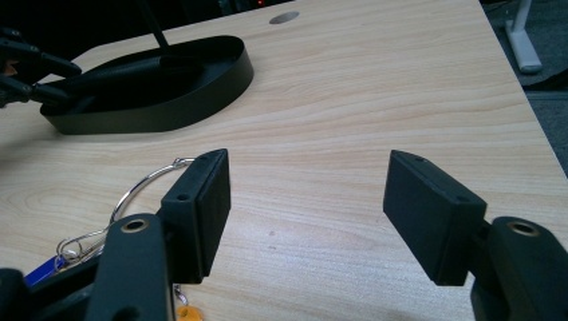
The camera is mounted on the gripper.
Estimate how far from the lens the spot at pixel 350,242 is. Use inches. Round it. ~6 inches
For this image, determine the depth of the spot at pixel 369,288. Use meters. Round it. ~0.13 meters
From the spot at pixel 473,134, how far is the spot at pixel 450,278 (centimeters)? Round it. ~14 centimeters
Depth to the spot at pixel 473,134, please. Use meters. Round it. ~0.18 meters
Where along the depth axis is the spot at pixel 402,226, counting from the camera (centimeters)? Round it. ~9 centimeters
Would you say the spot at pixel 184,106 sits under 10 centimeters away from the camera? no
